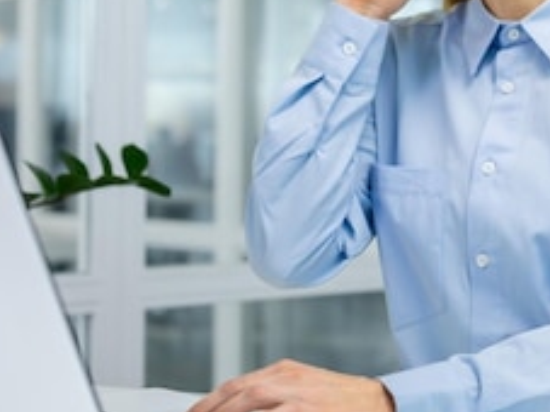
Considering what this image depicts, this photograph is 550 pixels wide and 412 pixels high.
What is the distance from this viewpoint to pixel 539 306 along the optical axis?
161 centimetres

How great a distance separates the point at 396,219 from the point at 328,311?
5.45 feet

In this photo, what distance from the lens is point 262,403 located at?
4.19 ft

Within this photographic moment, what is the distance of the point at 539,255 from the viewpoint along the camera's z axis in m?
1.59

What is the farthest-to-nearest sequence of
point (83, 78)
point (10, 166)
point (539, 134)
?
point (83, 78)
point (539, 134)
point (10, 166)

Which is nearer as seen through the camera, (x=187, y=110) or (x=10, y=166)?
(x=10, y=166)

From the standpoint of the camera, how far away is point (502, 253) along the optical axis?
5.31ft

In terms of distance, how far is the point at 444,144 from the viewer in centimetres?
171

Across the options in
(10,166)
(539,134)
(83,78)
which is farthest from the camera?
(83,78)

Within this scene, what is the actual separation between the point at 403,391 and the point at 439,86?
53 centimetres

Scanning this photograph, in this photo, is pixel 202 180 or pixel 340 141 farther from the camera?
pixel 202 180

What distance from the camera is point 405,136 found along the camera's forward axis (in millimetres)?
1742

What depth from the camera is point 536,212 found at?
1.59 meters

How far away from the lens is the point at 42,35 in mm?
2865

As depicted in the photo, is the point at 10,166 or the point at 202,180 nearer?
the point at 10,166

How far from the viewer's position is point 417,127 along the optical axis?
5.70 feet

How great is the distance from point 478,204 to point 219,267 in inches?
57.1

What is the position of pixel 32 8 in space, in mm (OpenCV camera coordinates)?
(-453, -373, 2858)

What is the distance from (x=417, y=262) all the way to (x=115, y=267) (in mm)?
1229

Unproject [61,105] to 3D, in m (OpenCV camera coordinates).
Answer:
(-0.40, -0.19, 2.87)

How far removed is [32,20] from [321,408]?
1.74 meters

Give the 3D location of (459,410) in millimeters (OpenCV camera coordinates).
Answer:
(161, 179, 1307)

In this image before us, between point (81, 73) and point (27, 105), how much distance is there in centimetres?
11
